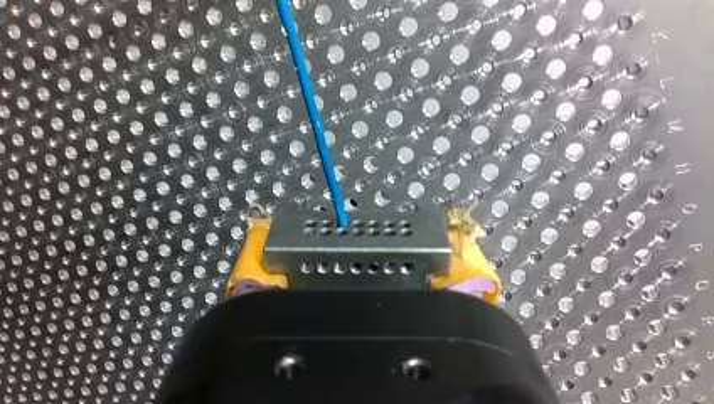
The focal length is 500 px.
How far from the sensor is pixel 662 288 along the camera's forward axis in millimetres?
256

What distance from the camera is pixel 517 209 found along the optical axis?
26.4 centimetres

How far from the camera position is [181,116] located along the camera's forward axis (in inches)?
12.04

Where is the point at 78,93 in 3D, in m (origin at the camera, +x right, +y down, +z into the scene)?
(-0.176, -0.073, 0.323)

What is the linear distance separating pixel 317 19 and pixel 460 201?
0.398 feet

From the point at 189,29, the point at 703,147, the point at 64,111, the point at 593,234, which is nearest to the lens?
the point at 703,147

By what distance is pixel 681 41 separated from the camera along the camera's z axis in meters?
0.22

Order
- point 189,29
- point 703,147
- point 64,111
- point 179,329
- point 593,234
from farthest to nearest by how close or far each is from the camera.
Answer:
point 179,329
point 64,111
point 189,29
point 593,234
point 703,147

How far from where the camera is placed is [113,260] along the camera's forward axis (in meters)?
0.36

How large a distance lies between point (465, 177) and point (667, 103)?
0.10 metres

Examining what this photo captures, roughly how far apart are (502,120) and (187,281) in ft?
0.77

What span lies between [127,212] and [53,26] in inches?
4.89

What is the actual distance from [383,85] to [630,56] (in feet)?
0.38

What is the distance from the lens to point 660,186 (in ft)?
0.79

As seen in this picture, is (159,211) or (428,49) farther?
(159,211)

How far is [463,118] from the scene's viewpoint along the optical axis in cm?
25.6

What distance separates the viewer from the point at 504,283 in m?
0.28

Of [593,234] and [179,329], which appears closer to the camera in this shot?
[593,234]

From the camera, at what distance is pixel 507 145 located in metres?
0.26

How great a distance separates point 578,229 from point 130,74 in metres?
0.27

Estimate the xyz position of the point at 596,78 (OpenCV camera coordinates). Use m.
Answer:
(0.111, -0.059, 0.232)

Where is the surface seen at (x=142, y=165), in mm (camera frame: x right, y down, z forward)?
(-137, -27, 327)

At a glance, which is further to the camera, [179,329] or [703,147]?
[179,329]
